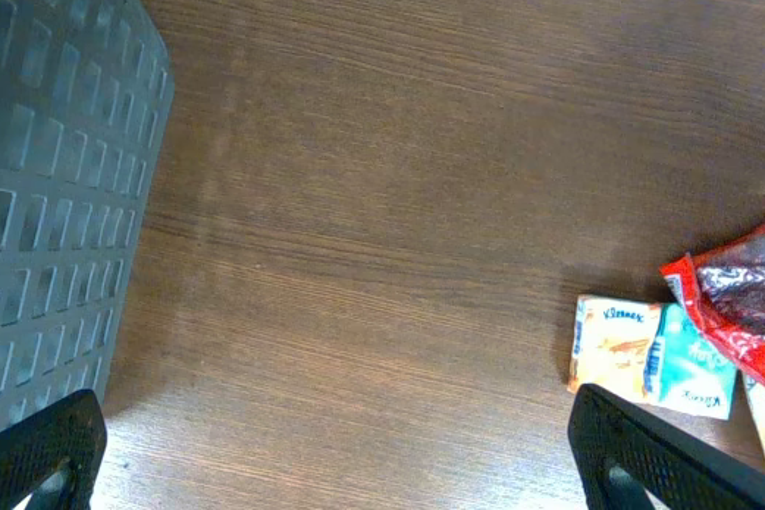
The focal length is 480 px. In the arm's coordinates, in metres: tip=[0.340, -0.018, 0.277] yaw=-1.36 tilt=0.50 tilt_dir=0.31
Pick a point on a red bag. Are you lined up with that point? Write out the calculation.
Red bag: pixel (739, 284)
Going straight down, the gripper lands at: (357, 303)
Gap right in the picture: about 0.265 m
Gap up in the picture: about 0.021 m
Picture right, in the arm's axes = (cos(yaw), sin(yaw)) = (cos(-1.36), sin(-1.36)) = (0.209, -0.978)
Picture up, in the arm's axes = (-sin(yaw), cos(yaw)) = (0.978, 0.209)
Move = gap right * picture right + gap up * picture up = 0.265 * (0.209, -0.978) + 0.021 * (0.978, 0.209) = (0.076, -0.255) m
New position = tip + move = (0.340, -0.018) + (0.076, -0.255) = (0.416, -0.273) m
Distance to move = sqrt(0.076^2 + (-0.255)^2) = 0.266 m
Lined up (within 0.02 m)? 0.266 >= 0.02, so no
